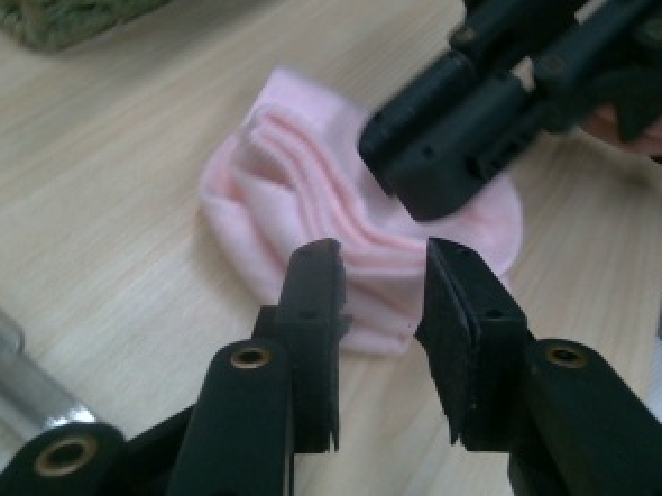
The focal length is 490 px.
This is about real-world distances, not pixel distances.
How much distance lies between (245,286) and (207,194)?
31 millimetres

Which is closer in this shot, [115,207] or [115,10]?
[115,207]

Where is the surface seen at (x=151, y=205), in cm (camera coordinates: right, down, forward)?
(-5.3, -1.3, 14.4)

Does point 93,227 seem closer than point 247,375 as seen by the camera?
No

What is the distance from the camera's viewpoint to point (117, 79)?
0.165 m

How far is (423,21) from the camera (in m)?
0.247

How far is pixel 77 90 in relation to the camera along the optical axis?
15.7cm

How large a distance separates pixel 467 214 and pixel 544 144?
0.100 meters

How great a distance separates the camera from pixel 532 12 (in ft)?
0.467

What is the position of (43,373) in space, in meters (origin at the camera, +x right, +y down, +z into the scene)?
(-0.066, 0.029, 0.112)

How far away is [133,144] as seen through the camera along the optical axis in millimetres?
153

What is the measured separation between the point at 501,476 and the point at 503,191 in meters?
0.088

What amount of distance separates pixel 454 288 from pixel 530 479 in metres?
0.030

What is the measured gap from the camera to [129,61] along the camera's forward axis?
6.71 inches

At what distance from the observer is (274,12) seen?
0.211 m

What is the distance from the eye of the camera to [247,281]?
0.129 metres

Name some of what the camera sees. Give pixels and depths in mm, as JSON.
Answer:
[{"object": "sock", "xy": [308, 205], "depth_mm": 117}]

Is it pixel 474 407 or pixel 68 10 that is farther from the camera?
pixel 68 10
